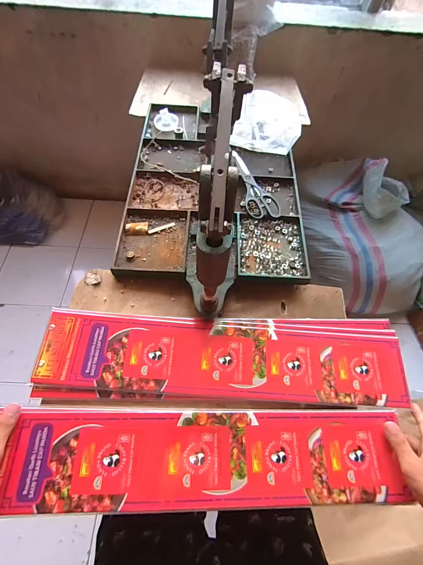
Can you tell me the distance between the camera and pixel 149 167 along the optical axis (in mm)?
650

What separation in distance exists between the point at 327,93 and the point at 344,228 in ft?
1.697

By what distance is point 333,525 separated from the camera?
0.915m

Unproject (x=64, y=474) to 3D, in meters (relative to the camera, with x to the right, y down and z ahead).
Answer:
(-0.185, 0.241, 0.355)

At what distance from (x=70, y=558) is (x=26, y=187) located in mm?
1572

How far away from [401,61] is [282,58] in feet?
1.479

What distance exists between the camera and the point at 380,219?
1.121m

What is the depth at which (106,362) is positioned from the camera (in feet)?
1.424

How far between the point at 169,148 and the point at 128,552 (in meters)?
0.771

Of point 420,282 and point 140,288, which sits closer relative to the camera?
point 140,288

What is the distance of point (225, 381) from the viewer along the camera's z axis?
0.438m

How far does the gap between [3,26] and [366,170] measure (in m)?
1.386

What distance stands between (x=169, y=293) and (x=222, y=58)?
47.2 centimetres

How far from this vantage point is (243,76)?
317 millimetres

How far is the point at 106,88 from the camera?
42.87 inches

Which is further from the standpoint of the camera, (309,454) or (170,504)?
(309,454)

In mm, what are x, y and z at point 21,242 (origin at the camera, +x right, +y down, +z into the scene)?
(-963, -204, 1428)

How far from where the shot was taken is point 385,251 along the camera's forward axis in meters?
1.112

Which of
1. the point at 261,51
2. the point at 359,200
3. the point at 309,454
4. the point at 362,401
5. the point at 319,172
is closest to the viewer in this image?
the point at 309,454

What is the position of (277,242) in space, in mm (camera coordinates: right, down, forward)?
(129, -79, 555)

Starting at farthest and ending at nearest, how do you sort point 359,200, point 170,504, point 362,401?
point 359,200
point 362,401
point 170,504

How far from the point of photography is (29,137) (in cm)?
126.3

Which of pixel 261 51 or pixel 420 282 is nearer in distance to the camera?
pixel 261 51
